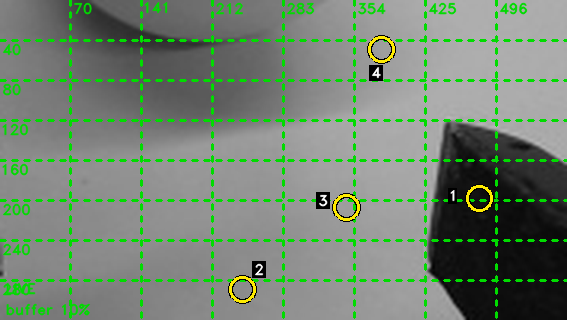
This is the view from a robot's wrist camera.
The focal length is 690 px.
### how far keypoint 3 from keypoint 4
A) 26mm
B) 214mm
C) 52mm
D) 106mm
C

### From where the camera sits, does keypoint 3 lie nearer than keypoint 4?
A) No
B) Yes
B

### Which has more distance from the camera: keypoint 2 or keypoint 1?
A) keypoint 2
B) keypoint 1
A

